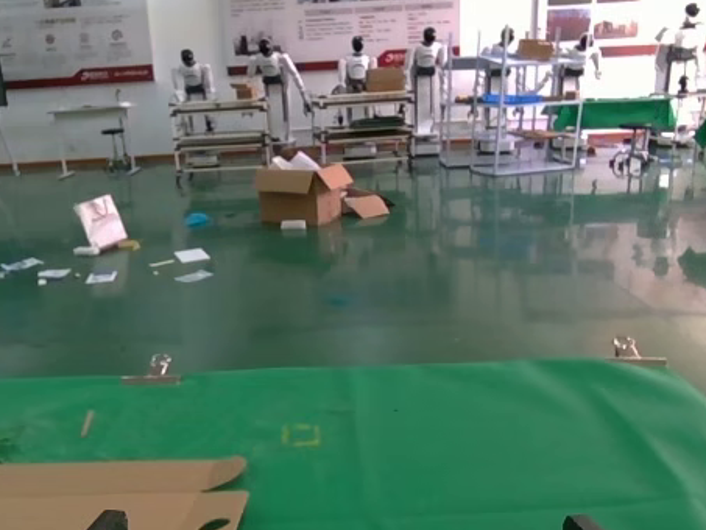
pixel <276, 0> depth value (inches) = 262.9
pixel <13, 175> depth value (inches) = 258.4
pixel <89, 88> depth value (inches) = 257.4
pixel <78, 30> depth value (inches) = 250.7
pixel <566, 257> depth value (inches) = 156.0
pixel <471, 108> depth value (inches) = 268.0
